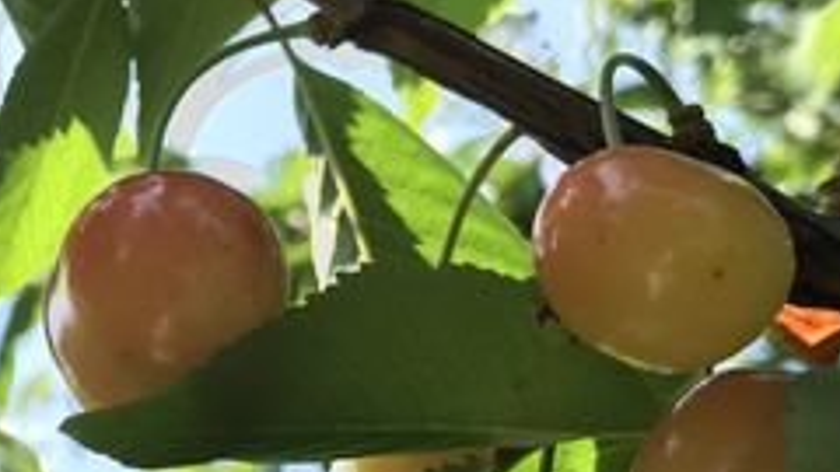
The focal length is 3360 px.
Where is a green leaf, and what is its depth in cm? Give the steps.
Pixel: (390, 382)
Endpoints: (68, 424), (670, 382)
Apparent size = √((670 − 68)² + (424 − 382)²) = 603 px
Actual size ≈ 5.2 cm
Depth = focal length × actual size ÷ apparent size = 3360 × 5.2 ÷ 603 = 29.0 cm
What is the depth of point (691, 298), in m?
0.28
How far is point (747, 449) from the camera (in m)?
0.27
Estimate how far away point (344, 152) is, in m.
0.39
